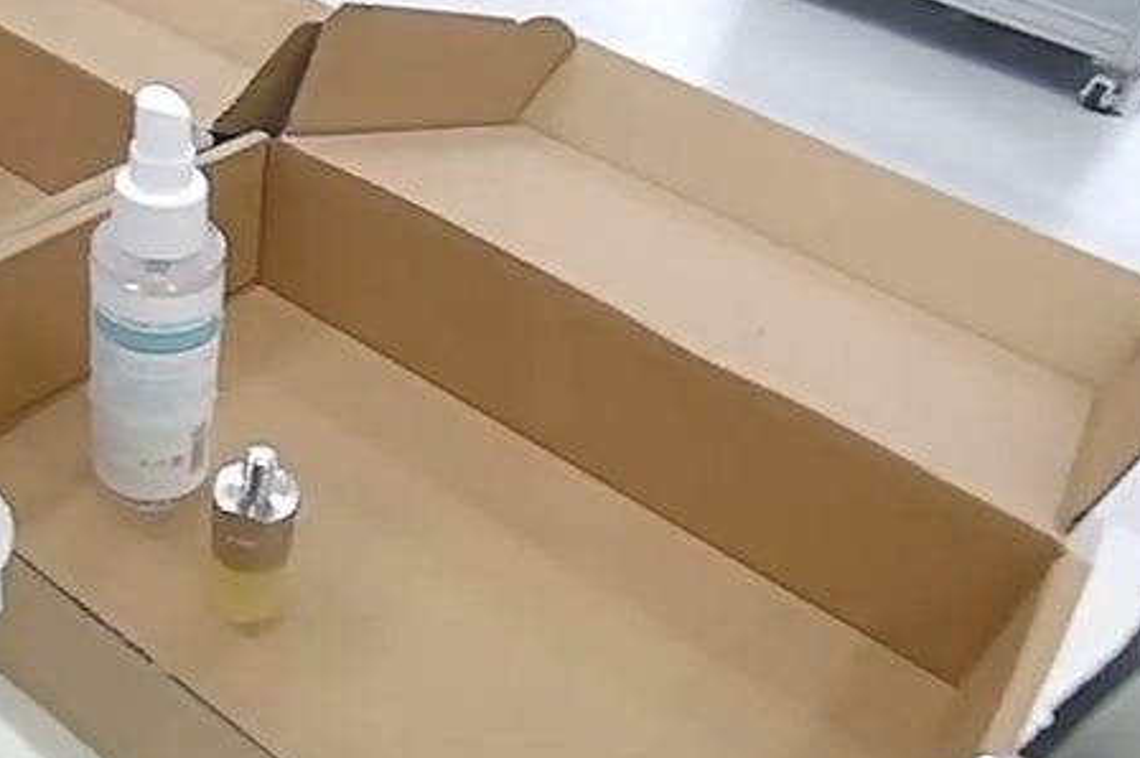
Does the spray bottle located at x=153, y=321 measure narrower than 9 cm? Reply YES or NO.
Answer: YES
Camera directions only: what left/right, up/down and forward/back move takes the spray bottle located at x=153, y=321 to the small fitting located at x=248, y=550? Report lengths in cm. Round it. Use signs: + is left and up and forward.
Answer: (-3, -7, +0)
